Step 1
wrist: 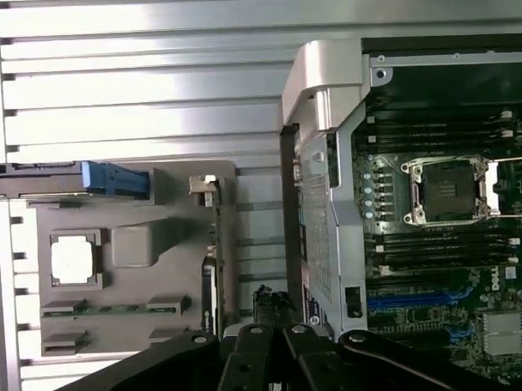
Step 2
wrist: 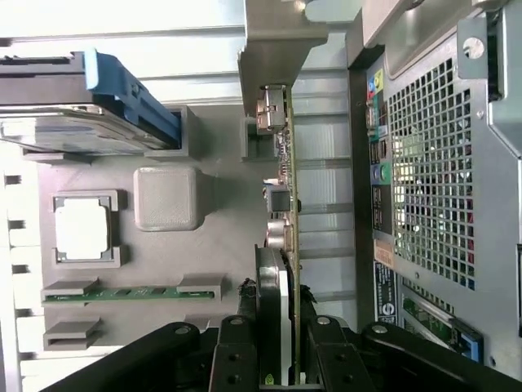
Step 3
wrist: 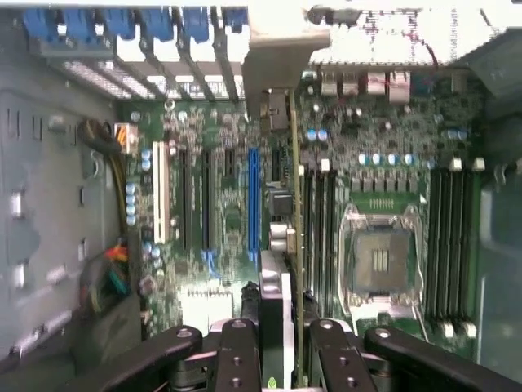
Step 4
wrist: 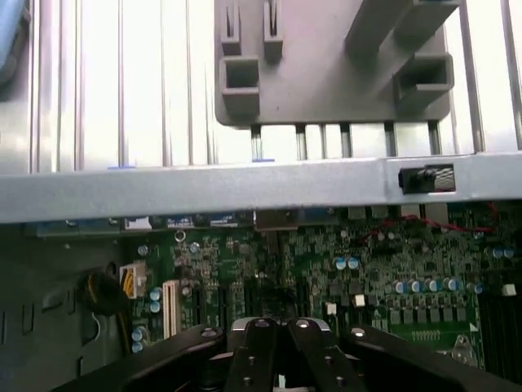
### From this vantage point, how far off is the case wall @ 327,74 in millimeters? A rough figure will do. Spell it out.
Two hundred eighty-six millimetres.

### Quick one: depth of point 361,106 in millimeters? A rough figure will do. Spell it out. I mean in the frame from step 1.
Two hundred thirty millimetres.

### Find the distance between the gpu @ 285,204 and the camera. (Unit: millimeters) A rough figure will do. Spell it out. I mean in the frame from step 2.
One hundred thirty-one millimetres.

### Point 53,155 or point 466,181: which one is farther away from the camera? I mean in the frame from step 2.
Point 53,155.

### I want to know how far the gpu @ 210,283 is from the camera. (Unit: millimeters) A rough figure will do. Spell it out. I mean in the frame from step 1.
Two hundred ninety-seven millimetres.

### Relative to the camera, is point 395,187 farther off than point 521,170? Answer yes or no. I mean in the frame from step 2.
Yes.

